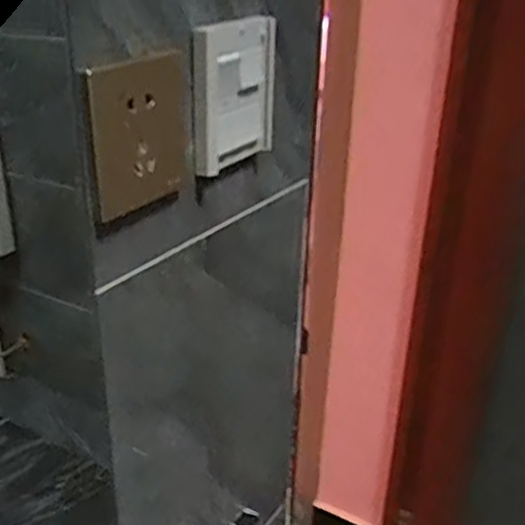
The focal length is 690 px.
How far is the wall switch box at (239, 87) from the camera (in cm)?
49.5
